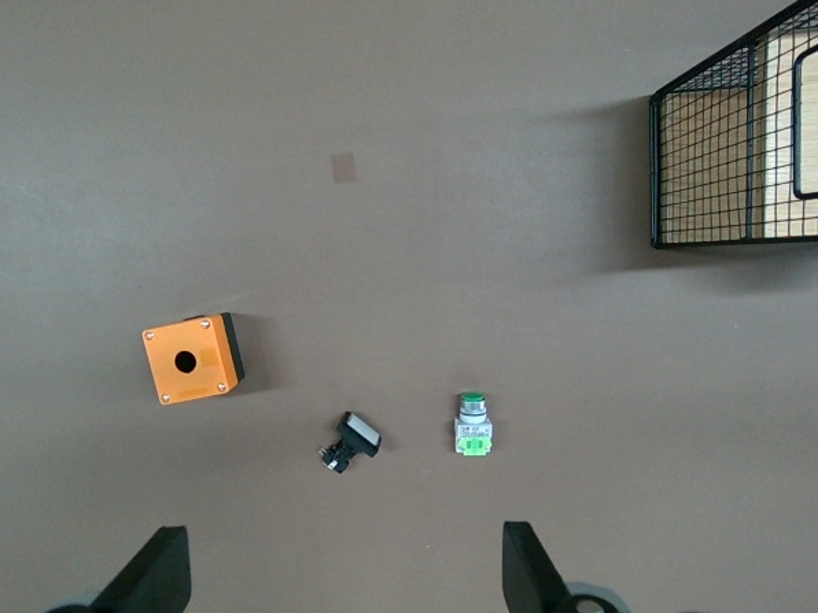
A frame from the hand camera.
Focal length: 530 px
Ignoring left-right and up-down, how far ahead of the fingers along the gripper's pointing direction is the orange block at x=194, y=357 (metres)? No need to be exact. Around 0.36m to go.
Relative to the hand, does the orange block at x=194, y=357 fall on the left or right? Should be left.
